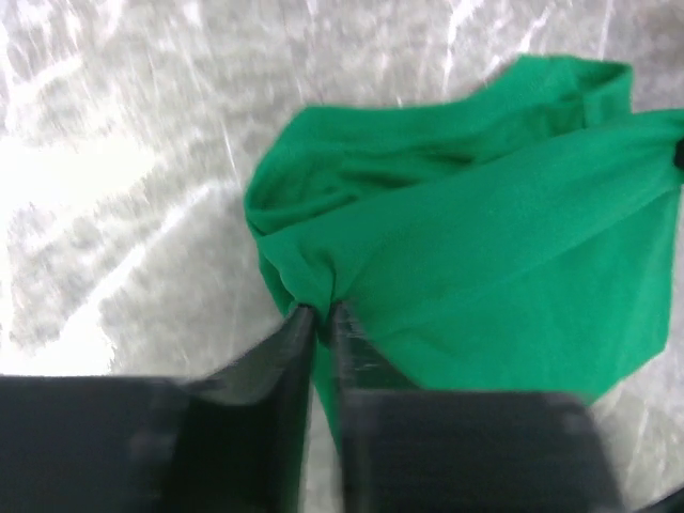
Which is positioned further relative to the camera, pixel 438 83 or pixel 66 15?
pixel 438 83

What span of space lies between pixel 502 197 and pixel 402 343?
3.36 inches

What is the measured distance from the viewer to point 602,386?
0.919 feet

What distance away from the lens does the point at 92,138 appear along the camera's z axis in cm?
16.9

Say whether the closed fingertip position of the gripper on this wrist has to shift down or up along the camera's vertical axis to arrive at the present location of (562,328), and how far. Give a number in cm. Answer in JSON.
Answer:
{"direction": "down", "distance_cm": 2.4}

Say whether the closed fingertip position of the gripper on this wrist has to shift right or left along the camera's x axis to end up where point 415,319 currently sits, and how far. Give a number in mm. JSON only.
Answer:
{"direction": "right", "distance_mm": 41}

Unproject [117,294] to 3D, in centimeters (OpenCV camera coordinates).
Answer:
(-9.7, 1.5, 18.0)

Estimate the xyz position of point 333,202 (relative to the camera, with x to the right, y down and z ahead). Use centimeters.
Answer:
(-0.3, -2.6, 19.2)

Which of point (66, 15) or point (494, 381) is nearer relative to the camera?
point (66, 15)

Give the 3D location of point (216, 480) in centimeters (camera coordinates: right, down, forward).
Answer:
(-1.2, 2.2, 4.1)

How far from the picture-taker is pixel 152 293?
185 millimetres

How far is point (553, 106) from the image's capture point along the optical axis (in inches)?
8.88

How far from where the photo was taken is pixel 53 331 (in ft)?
0.569

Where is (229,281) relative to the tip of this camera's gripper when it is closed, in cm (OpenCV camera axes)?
(-4.6, -0.7, 4.7)

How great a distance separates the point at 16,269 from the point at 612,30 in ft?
1.131

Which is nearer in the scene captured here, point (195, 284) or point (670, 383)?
point (195, 284)

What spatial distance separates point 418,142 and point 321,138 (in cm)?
5.1

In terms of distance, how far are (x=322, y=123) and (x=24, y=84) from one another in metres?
0.118

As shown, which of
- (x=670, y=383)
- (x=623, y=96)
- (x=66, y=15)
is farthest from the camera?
(x=670, y=383)

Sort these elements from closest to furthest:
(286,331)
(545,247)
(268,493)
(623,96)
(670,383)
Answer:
(268,493) → (286,331) → (545,247) → (623,96) → (670,383)

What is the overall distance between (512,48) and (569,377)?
201 millimetres

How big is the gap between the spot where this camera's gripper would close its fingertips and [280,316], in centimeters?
6.3

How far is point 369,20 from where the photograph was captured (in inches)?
7.96

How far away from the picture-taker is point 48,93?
0.530 feet

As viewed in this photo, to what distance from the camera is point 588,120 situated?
0.737 feet

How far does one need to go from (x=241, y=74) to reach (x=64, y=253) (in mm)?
107

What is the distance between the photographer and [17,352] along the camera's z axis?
0.557 ft
